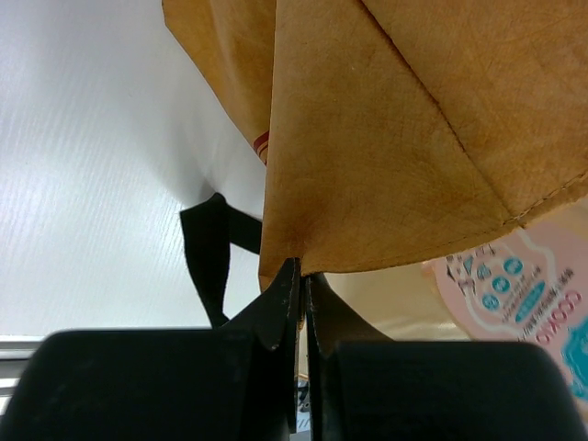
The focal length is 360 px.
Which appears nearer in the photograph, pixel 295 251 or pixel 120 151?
pixel 295 251

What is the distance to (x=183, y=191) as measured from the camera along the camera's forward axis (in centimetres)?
31.5

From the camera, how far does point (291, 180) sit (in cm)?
15.2

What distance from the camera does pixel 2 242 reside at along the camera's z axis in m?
0.259

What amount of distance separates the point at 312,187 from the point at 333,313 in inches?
2.76

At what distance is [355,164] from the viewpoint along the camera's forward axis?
5.90 inches

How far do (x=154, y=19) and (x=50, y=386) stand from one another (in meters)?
0.285

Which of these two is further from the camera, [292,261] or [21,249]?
[21,249]

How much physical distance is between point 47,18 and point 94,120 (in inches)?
2.58

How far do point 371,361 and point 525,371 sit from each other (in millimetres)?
14

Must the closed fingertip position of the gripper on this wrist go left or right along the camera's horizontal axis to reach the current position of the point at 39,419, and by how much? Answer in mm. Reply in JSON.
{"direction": "left", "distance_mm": 23}

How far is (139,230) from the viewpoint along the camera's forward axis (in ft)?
1.013

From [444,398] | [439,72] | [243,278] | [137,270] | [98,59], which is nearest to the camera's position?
[444,398]

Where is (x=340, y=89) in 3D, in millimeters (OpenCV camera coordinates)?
(18, -56, 154)

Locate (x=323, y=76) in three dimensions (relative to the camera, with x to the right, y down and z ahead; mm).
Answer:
(11, -63, 155)

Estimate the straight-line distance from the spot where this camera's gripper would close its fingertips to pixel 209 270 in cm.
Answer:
22.0

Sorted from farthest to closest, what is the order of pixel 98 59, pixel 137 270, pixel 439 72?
pixel 137 270, pixel 98 59, pixel 439 72

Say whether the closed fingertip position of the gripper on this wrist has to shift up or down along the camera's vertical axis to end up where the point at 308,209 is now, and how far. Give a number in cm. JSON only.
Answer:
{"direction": "up", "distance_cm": 2.4}

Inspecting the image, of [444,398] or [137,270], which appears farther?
[137,270]

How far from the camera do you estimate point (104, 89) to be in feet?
0.834

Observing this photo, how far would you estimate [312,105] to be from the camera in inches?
6.12

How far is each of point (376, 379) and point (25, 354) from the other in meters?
0.372

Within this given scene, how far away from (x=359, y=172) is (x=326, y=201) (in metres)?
0.018

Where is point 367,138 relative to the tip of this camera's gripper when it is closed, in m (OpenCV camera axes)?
(0.028, -0.054, 0.000)

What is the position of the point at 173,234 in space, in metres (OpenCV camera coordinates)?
(-0.114, 0.012, 0.327)

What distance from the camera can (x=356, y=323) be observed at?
0.283 feet

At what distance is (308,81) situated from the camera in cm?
15.7
